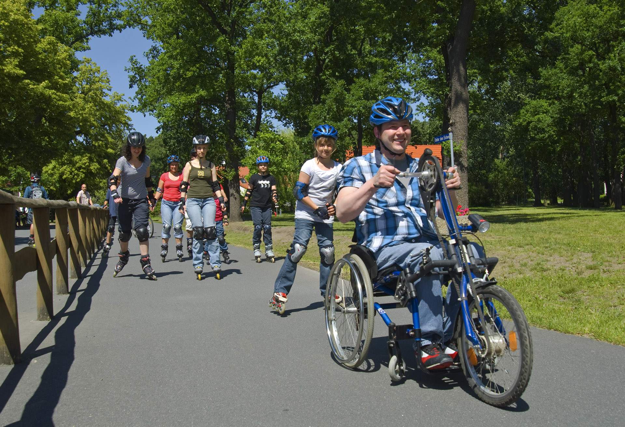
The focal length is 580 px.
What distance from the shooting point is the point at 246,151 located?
28.1 meters

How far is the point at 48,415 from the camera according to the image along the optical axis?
336cm

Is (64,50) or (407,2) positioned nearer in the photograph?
(407,2)

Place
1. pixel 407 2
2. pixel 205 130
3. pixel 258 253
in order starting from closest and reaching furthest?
pixel 258 253
pixel 407 2
pixel 205 130

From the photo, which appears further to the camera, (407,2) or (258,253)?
(407,2)

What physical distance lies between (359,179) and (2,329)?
2.84 m

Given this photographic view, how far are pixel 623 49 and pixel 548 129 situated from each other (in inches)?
251

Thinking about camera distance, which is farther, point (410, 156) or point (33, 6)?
point (33, 6)

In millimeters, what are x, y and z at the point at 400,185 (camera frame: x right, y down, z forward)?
(641, -206, 4203)

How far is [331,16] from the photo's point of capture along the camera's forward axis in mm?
27859

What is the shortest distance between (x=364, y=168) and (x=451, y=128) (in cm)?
1097

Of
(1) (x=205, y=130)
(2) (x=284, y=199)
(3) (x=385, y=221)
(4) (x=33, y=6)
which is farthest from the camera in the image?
(2) (x=284, y=199)

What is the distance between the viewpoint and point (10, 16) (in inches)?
1158

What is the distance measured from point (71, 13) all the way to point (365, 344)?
4468 cm

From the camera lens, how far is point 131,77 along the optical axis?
1298 inches

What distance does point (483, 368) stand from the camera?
3.43m

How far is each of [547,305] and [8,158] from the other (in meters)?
31.5

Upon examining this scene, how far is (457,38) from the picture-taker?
16.7 meters

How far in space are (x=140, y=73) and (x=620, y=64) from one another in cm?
2711

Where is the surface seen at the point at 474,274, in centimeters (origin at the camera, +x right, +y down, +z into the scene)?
(97, 37, 348)

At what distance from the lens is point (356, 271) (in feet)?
13.3

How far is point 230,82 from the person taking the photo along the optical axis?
2803 centimetres

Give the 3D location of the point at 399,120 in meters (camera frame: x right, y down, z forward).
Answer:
(0.62, -0.66, 4.10)
